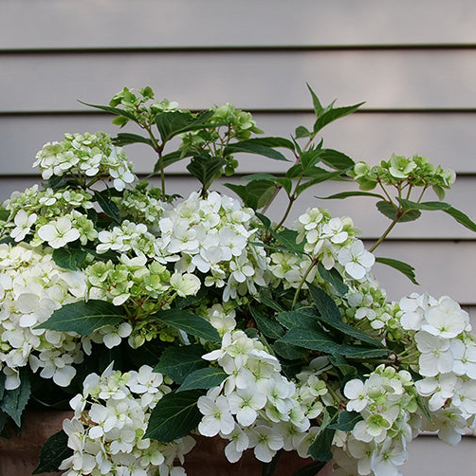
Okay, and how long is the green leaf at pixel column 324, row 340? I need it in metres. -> 0.12 m
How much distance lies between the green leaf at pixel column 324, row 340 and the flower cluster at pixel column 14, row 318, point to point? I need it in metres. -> 0.34 m
